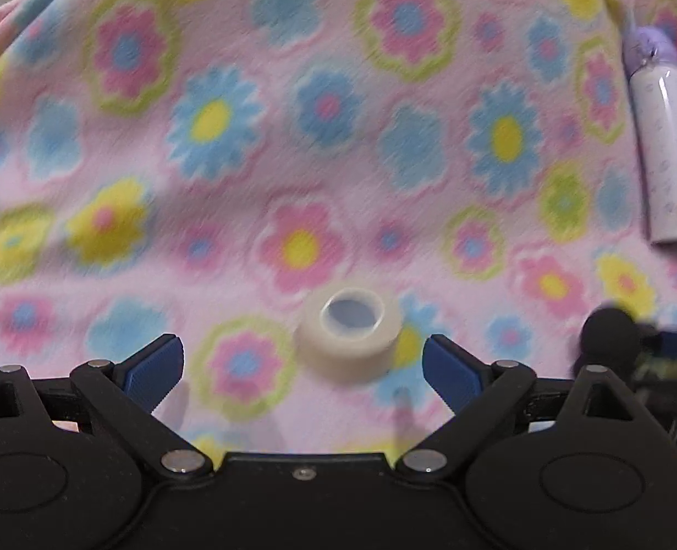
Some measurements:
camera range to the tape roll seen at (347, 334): 0.179 m
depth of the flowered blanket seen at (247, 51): 0.215 m
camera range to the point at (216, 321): 0.204 m
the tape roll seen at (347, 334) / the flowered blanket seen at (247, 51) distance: 0.174 m
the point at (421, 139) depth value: 0.238 m
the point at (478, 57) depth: 0.227 m
